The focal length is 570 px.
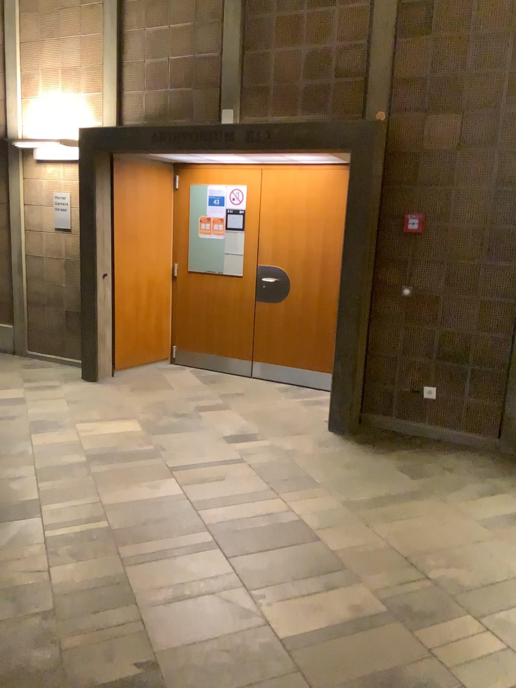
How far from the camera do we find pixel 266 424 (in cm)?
445

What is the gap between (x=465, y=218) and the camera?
13.2ft

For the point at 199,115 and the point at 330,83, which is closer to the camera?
the point at 330,83

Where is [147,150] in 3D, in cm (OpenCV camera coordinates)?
(-91, -155, 477)

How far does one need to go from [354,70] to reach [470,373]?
2390 millimetres

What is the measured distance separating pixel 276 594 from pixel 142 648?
600mm

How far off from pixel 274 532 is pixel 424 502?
37.8 inches

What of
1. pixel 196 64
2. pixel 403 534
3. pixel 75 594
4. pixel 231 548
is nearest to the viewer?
pixel 75 594

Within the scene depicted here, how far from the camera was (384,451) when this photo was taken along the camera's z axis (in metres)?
4.02

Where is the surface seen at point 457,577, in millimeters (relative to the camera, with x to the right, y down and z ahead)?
(900, 1087, 2566)

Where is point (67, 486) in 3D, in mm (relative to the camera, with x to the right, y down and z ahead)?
(-1061, 839, 3186)

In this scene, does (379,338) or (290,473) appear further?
(379,338)

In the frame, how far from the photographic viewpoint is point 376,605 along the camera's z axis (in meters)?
2.35

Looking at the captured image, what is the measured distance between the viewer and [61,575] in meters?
2.41

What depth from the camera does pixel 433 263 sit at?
4.18 m

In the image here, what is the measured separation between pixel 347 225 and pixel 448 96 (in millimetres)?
1113

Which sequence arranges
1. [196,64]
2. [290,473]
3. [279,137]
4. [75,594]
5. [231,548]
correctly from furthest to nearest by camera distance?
[196,64] > [279,137] > [290,473] > [231,548] > [75,594]

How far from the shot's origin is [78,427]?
4.09m

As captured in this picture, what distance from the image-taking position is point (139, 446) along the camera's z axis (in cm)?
384

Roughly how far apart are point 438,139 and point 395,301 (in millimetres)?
1185

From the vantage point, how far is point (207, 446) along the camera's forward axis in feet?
12.9

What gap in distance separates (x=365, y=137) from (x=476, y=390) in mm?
1984

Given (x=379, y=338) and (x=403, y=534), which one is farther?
(x=379, y=338)
